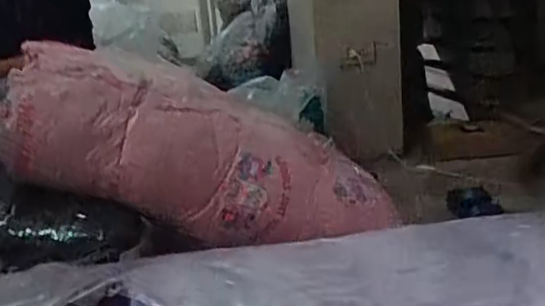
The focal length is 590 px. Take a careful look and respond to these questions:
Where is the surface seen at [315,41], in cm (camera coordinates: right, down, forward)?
(14.7, -37.9, 199.5)

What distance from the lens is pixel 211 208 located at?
1.035 metres

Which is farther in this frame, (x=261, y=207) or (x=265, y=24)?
(x=265, y=24)

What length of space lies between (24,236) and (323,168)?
21.29 inches

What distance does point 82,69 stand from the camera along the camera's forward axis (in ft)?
3.316

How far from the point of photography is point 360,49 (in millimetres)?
1784

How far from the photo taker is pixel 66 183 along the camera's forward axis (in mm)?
1012

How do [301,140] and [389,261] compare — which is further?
[301,140]

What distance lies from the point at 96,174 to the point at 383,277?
0.527 metres

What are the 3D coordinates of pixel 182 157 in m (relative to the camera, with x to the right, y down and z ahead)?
(-0.158, 0.007, 1.035)

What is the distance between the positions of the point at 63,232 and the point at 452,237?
61.5 cm

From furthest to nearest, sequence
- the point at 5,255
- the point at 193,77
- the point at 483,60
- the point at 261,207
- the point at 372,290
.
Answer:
1. the point at 483,60
2. the point at 193,77
3. the point at 261,207
4. the point at 5,255
5. the point at 372,290

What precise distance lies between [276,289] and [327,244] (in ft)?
0.518

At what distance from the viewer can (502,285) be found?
2.276 feet

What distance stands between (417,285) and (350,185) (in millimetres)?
438

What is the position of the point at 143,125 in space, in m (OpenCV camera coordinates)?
(-0.217, -0.047, 0.991)

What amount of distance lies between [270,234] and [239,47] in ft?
4.501

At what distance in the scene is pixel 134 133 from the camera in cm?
100.3

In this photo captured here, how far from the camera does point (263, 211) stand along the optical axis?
1.057m

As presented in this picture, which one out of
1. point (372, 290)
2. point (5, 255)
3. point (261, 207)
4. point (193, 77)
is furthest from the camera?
point (193, 77)

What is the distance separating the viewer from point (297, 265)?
2.668ft

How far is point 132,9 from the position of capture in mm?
2259
